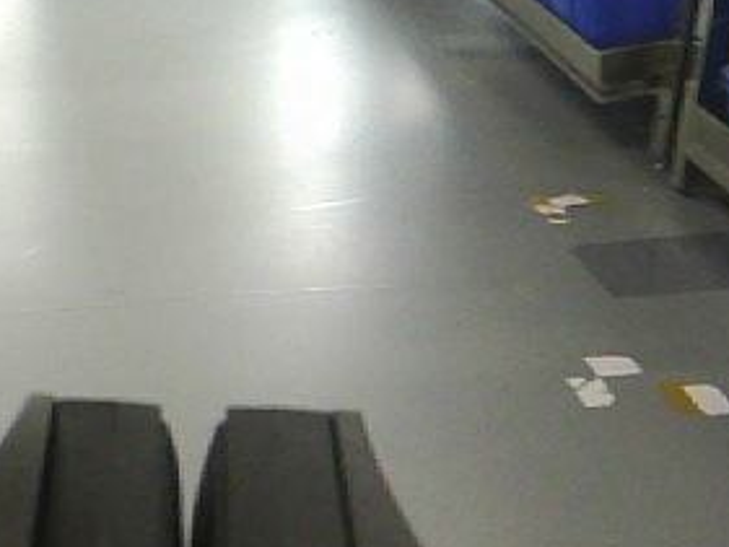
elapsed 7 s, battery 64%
How far into the scene is the grey floor at <3, 167>, counting from the camera (metres)? Number only. Answer: 2.38
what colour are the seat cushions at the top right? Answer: The seat cushions are blue.
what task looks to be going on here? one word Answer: Cleaning
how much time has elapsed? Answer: 7 s have elapsed.
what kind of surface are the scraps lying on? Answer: They're lying on a smooth, slightly shiny floor.
What distance separates point <32, 366> from the camera (metres)? Number only. Answer: 1.81
